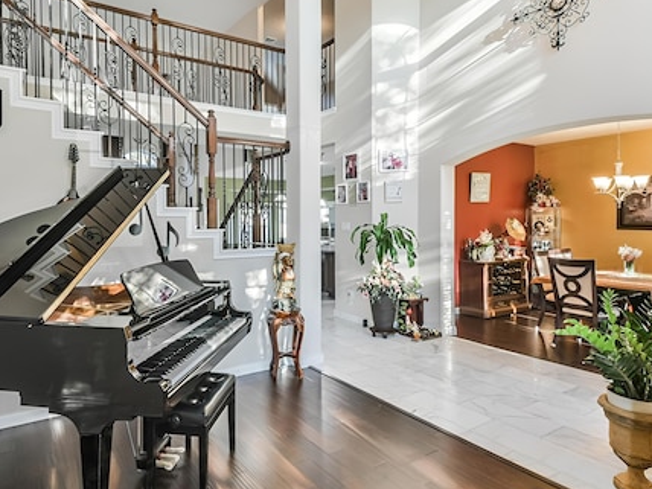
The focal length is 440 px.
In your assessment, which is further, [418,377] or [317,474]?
[418,377]

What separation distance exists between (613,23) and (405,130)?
7.39ft

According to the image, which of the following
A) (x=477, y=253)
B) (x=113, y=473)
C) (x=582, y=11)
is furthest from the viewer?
(x=477, y=253)

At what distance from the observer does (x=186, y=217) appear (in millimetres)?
3396

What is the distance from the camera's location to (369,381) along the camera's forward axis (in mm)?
3914

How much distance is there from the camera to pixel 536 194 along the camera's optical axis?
7697 millimetres

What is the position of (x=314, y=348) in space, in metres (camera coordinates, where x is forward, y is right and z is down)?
(4.21, -0.13, 0.98)

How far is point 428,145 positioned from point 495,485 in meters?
4.12

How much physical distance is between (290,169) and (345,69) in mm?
2585

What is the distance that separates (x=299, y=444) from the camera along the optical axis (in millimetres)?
2764

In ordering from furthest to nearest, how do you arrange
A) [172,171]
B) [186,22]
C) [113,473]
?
[186,22], [172,171], [113,473]

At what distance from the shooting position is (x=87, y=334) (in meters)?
1.56

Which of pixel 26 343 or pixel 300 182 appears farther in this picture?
pixel 300 182

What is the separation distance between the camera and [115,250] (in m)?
3.05

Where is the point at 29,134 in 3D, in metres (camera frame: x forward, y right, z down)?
(2.70, -2.00, -0.74)

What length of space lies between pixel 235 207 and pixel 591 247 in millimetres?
5822

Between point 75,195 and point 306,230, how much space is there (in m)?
2.00

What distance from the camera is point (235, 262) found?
3757 millimetres

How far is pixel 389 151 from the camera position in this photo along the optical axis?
5.71m

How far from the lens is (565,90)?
454 cm

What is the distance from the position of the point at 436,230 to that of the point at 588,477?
340cm

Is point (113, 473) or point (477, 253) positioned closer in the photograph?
point (113, 473)

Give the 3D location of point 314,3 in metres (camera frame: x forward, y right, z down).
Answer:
(4.18, -0.13, -2.31)
